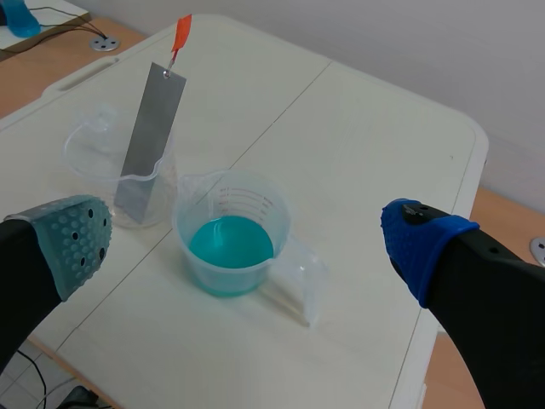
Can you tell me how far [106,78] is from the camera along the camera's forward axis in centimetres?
47.3

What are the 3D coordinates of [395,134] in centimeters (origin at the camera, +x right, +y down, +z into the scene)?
(16.9, -9.7, 47.4)

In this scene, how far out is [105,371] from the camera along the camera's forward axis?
10.38 inches

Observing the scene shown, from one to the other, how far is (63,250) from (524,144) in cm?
77.0

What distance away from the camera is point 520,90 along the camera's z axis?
57.6cm

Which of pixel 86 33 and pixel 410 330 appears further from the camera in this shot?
pixel 86 33

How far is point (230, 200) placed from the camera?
1.021 feet

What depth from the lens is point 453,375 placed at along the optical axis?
52.5 cm

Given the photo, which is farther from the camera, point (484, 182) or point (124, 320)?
point (484, 182)

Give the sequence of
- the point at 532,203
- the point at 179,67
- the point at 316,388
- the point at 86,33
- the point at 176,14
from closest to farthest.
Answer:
the point at 316,388
the point at 179,67
the point at 532,203
the point at 176,14
the point at 86,33

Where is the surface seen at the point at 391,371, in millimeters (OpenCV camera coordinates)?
(100, 148, 289)

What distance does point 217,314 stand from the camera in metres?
0.30

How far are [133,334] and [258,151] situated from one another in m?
0.25

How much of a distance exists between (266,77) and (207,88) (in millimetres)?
95

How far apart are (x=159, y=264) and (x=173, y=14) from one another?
772 millimetres

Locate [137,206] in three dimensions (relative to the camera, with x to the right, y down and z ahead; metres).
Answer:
(-0.134, 0.004, 0.320)

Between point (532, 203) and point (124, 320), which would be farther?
point (532, 203)

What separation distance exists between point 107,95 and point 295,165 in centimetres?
27.8

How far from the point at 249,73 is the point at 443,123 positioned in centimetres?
30.6

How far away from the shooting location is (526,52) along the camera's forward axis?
53.7 centimetres

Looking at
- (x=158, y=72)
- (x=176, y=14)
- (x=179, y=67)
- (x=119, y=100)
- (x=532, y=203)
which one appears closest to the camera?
(x=158, y=72)

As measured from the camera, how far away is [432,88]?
2.150 feet

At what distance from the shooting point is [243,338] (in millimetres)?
291
